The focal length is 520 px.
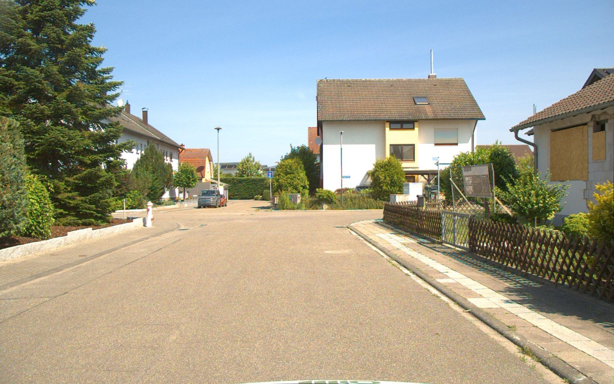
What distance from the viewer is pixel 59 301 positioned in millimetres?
6881

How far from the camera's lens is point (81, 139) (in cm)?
1764

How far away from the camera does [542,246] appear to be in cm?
836

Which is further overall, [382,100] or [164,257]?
[382,100]

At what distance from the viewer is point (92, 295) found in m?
7.30

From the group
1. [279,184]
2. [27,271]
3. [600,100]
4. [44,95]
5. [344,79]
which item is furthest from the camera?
[344,79]

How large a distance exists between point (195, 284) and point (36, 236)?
7.62 meters

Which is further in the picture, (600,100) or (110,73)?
(110,73)

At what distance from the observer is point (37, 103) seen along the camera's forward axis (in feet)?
54.0

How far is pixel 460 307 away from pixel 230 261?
527 cm

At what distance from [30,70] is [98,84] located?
225 centimetres

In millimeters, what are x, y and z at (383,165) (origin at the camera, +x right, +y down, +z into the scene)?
(4946, -1574, 35886)

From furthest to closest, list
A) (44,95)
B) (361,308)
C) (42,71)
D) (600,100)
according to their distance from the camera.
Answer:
(44,95) > (42,71) > (600,100) > (361,308)

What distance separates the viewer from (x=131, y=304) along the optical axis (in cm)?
663

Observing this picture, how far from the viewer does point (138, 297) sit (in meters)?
7.00

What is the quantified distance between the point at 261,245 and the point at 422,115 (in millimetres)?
31774

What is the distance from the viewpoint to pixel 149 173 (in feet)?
136

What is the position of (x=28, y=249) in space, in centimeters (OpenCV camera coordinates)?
(-667, 137, 1214)

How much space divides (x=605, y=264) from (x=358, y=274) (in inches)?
150

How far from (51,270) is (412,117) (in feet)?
117

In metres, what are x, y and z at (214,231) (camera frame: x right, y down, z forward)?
(-3.42, 1.41, 18.08)

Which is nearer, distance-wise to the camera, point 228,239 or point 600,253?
point 600,253

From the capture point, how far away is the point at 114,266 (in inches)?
399
